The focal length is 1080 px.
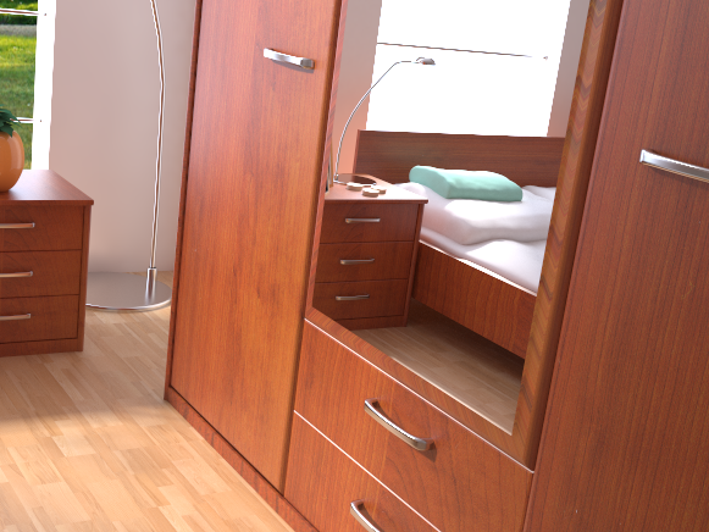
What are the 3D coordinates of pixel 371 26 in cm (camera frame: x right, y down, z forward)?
(3, -41, 184)

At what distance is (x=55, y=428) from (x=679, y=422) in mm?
1583

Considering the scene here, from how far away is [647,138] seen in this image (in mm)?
1341

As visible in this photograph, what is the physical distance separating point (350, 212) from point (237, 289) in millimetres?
502

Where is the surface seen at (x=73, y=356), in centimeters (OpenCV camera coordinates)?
(-76, 24, 290)

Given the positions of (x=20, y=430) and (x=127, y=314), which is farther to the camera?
(x=127, y=314)

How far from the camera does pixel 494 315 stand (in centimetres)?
159

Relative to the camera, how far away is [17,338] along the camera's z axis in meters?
2.84

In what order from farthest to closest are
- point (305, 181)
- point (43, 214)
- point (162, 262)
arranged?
point (162, 262) → point (43, 214) → point (305, 181)

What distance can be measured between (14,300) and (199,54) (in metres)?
0.86

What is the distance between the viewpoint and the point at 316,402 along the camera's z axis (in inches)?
81.5

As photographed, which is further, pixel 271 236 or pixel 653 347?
pixel 271 236

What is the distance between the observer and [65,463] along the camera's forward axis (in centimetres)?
230

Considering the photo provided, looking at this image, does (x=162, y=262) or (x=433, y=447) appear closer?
(x=433, y=447)

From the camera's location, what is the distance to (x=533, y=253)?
1.52m

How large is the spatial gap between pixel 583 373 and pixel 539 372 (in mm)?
88

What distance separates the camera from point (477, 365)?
1.63 meters

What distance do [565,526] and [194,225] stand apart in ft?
4.27

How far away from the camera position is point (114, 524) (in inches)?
82.0

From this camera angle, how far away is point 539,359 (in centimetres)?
152

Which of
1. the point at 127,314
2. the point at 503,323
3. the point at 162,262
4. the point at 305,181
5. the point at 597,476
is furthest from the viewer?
the point at 162,262

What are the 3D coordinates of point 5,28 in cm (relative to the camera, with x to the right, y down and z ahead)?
(-163, -111, 504)

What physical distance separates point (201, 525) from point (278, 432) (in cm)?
24
